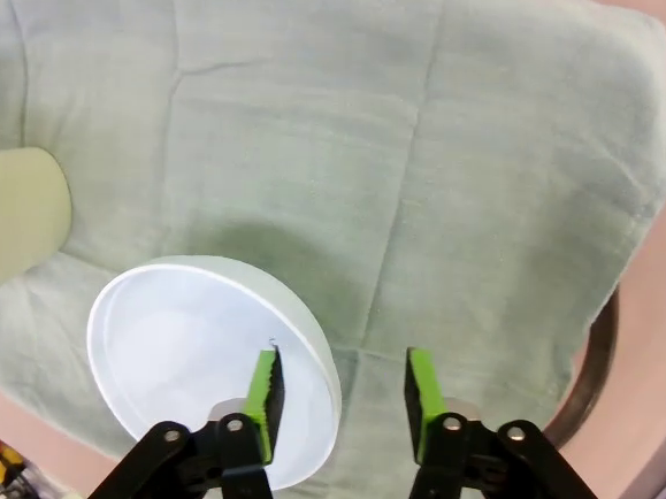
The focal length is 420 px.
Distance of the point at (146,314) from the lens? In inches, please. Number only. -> 6
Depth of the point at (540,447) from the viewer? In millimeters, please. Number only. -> 92
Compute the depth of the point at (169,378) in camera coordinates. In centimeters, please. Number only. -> 17
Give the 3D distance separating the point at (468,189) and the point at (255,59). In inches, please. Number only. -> 4
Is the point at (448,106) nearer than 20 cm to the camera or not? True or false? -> true
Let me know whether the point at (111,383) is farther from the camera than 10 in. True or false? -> false
